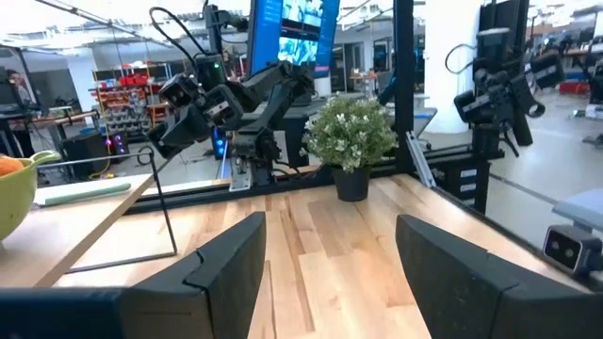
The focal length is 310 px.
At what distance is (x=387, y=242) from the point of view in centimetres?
49.0

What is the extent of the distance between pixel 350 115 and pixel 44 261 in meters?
0.479

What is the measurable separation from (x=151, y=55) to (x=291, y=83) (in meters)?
4.286

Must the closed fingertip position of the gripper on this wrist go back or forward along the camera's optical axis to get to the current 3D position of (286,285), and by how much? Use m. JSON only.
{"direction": "forward", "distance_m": 0.304}

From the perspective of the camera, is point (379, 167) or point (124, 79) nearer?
point (379, 167)

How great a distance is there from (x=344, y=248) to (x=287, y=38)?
36.61 inches

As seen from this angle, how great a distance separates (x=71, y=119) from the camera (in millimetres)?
3866

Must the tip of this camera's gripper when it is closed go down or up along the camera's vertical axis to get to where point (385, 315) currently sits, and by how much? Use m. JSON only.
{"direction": "down", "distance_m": 0.145}

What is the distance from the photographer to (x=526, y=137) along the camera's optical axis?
64.7cm

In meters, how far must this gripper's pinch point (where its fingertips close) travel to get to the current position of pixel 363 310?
0.292

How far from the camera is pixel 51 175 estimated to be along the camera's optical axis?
403.5 cm

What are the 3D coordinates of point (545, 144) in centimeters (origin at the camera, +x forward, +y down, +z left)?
(359.2, -33.5, -286.7)

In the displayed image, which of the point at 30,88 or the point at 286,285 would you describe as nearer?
the point at 286,285

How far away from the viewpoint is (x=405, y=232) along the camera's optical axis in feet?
0.323

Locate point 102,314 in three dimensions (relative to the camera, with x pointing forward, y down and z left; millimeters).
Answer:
(35, 17, 24)

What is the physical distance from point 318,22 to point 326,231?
110.0cm

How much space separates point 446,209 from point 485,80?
287mm

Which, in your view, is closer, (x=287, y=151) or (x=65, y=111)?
(x=287, y=151)

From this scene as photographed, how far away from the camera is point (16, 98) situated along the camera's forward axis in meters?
3.621

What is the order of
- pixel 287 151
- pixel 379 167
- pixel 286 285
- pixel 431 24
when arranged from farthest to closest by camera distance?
pixel 431 24, pixel 287 151, pixel 379 167, pixel 286 285

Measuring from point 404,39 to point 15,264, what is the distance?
0.729 meters

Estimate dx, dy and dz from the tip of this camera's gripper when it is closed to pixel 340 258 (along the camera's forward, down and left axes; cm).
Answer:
(35.2, 11.1, -4.5)

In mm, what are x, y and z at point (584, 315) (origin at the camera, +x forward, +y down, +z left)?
(42, 20, -39)

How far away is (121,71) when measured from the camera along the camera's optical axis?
4.192 meters

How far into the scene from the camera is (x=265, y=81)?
71.1cm

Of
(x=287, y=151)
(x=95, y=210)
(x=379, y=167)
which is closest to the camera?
(x=95, y=210)

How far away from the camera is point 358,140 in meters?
0.556
